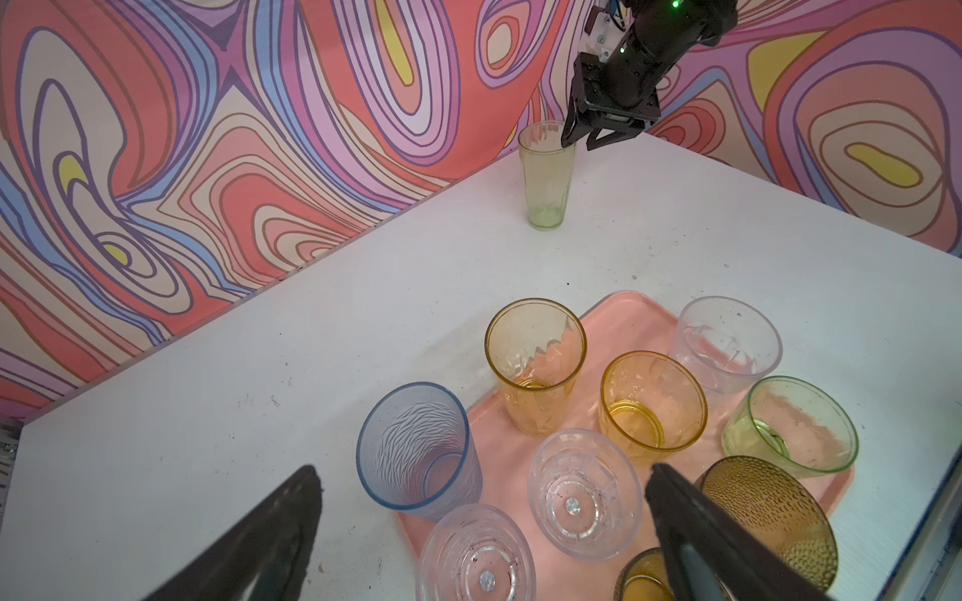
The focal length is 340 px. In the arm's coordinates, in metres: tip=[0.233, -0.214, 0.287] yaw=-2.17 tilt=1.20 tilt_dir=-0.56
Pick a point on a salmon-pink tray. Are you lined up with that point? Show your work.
Salmon-pink tray: at (485, 431)
Where the gripper would land if lowered vertically: (515, 575)
Offset right in the picture ≈ -0.026 m
Offset up in the picture ≈ 0.119 m
Picture right, in the arm's axes = (cos(yaw), sin(yaw)) = (cos(-2.17), sin(-2.17)) = (-0.564, -0.826)
Picture up, in the arm's axes = (-sin(yaw), cos(yaw)) = (0.826, -0.564)
Move = offset right × picture right + offset up × picture up = -0.026 × (-0.564, -0.826) + 0.119 × (0.826, -0.564) = (0.113, -0.046) m
New position = tip + move = (0.233, -0.214) + (0.113, -0.046) = (0.346, -0.260) m
Length of the move = √(0.113² + (-0.046)²) = 0.122 m
Lined up (within 0.02 m)? 0.122 ≥ 0.02, so no
